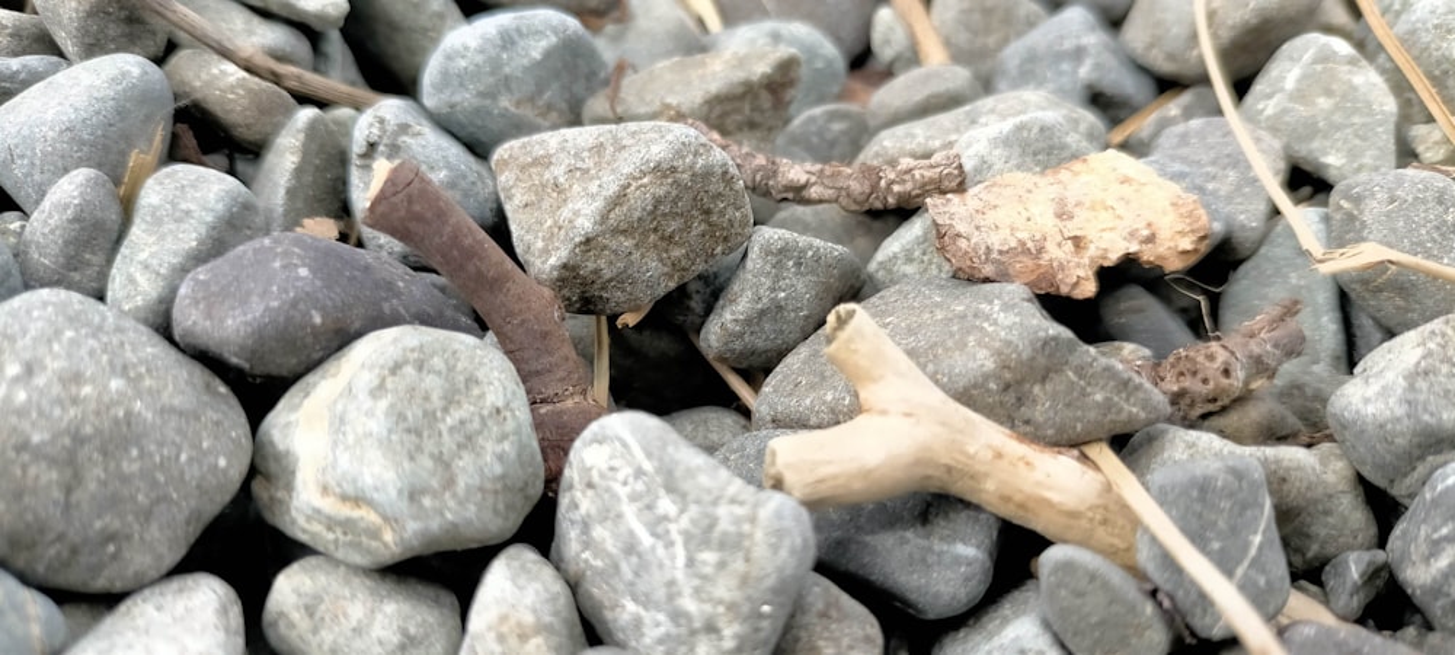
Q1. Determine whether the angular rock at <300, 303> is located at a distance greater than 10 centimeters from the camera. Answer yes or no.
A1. yes

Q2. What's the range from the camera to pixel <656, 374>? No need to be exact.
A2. 25 centimeters

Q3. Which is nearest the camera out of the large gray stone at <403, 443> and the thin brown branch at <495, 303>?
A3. the large gray stone

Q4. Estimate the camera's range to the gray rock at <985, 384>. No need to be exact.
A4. 19 centimeters

